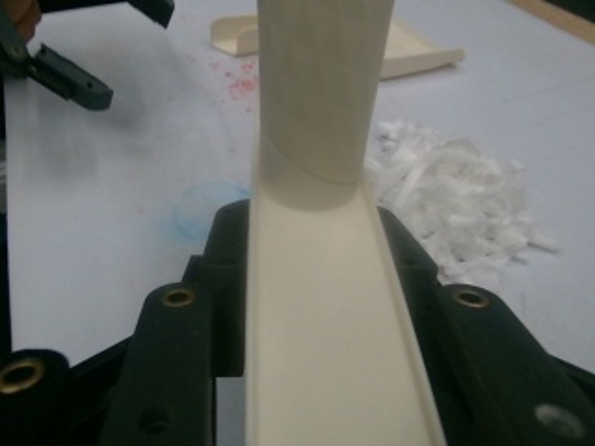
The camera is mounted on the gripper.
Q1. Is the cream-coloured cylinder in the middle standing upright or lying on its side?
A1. The cream-coloured cylinder is standing upright.

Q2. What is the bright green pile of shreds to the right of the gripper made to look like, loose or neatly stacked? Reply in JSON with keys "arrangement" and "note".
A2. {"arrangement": "loose", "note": "The pile of shreds is white, not bright green."}

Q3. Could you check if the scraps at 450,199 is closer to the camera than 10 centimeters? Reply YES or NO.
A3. NO.

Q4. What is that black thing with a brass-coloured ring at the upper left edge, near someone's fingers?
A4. It looks like part of another black gripper, similar to the one at the bottom of the photo.

